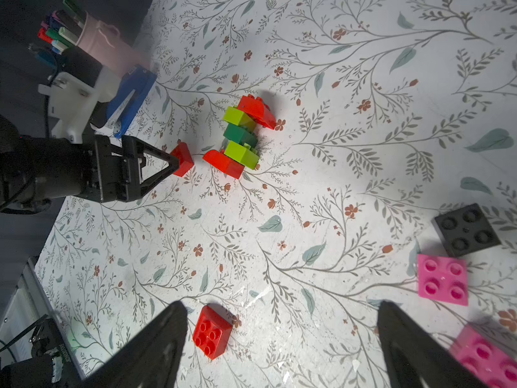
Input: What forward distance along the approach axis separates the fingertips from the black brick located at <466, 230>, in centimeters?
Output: 7.9
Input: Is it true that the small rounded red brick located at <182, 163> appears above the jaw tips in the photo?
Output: yes
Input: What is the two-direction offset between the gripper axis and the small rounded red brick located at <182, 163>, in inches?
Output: 6.4 left, 1.1 down
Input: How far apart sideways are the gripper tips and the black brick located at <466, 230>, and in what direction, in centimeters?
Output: 14.3 right
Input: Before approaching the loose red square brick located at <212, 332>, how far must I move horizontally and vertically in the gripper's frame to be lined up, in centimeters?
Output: 8.3 left, 15.6 down
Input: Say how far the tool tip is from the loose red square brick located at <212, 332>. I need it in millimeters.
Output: 199
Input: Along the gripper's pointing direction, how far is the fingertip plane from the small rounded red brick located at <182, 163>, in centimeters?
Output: 26.0
